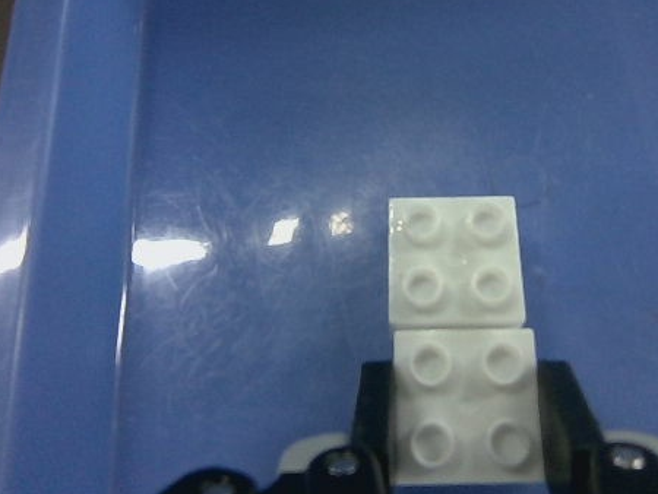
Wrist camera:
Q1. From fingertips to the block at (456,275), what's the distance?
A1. ~3.0 cm.

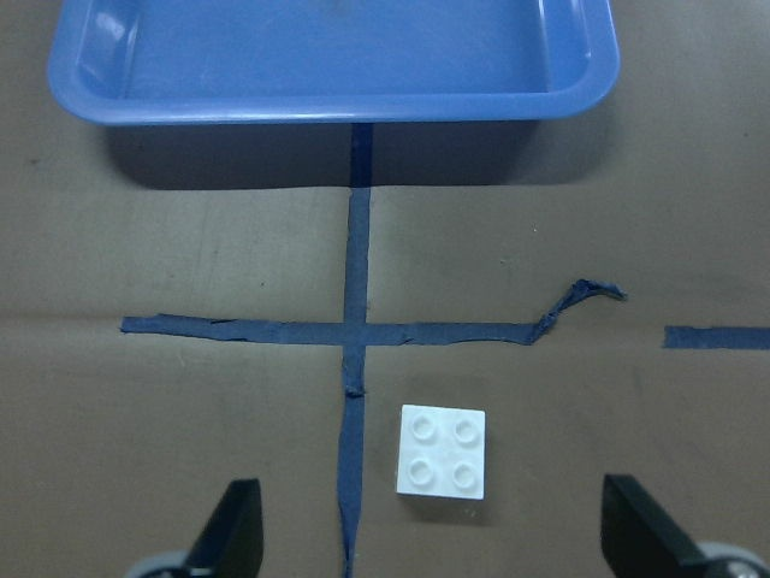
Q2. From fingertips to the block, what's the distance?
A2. ~5.0 cm.

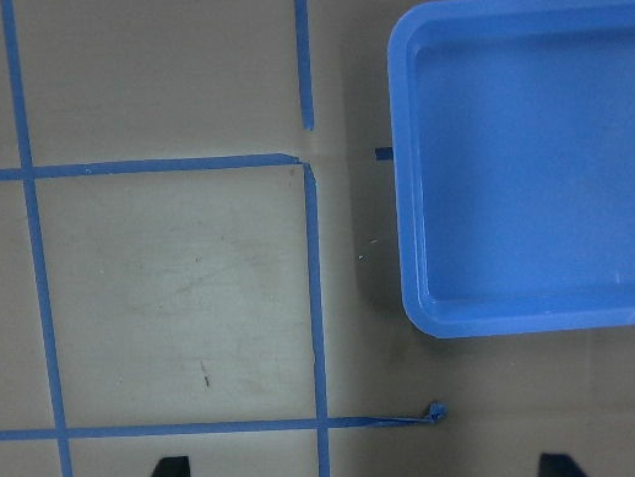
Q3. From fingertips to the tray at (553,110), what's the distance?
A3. ~39.7 cm.

